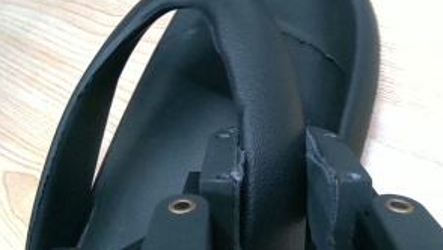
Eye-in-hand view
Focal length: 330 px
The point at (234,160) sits 7.9 cm from the camera.
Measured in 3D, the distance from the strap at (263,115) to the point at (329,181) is 2.5 cm.
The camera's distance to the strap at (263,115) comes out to 8.6 cm.
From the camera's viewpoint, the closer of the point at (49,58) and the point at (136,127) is the point at (136,127).
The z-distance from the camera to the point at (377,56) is 14.0 cm.
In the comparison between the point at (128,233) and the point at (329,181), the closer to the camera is the point at (329,181).
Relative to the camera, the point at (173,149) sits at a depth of 16.3 cm.
